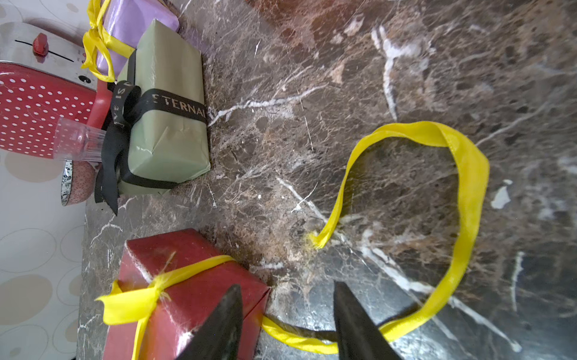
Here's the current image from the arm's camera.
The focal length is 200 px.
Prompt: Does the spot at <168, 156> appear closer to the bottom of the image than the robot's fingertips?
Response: no

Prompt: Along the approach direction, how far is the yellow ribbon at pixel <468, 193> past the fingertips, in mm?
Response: 29 mm

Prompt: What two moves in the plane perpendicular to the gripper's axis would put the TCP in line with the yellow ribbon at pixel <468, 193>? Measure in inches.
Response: right 3.7 in, then up 1.4 in

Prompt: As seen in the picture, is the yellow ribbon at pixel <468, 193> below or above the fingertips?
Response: above

